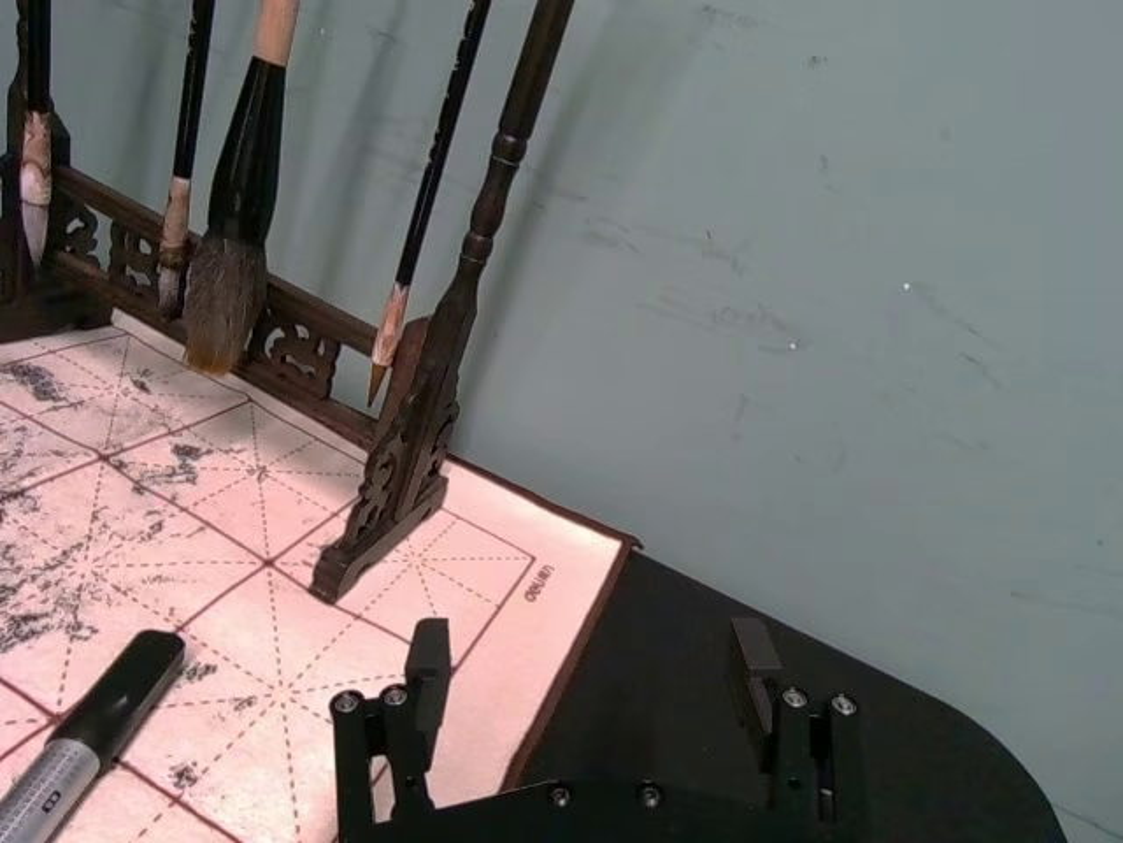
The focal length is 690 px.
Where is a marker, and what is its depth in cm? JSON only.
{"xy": [79, 750], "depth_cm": 20.3}
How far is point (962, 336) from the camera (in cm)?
34.3
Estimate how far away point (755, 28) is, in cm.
32.7
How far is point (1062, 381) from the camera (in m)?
0.336
